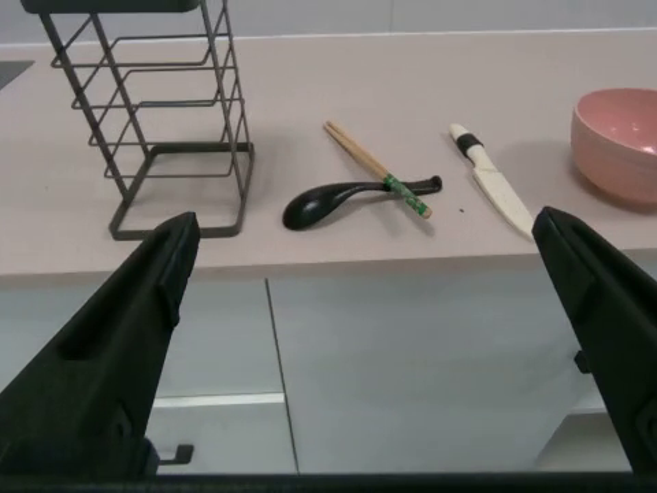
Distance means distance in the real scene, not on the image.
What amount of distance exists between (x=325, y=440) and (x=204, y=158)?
43.0cm

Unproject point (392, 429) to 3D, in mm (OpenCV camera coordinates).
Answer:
(90, 262, 635)

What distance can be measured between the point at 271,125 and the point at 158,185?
171 mm

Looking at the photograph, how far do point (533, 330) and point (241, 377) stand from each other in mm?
333

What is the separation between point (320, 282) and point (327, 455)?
0.399 meters

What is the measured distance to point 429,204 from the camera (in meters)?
0.441

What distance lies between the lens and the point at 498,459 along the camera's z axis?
734 mm

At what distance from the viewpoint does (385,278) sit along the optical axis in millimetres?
410

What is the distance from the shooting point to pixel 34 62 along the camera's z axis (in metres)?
0.742

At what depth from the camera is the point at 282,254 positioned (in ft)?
1.289

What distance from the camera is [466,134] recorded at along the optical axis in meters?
0.512

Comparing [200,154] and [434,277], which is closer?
[434,277]

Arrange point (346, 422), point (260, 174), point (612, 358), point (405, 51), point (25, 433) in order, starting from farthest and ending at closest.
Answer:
point (405, 51)
point (346, 422)
point (260, 174)
point (612, 358)
point (25, 433)

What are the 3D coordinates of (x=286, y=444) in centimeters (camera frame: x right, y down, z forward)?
(-6.1, 28.5, 64.1)

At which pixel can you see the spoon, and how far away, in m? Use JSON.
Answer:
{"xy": [312, 207], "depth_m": 0.410}

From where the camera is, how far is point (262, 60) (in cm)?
74.1

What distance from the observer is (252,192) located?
46.1cm

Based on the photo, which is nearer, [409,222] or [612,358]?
[612,358]
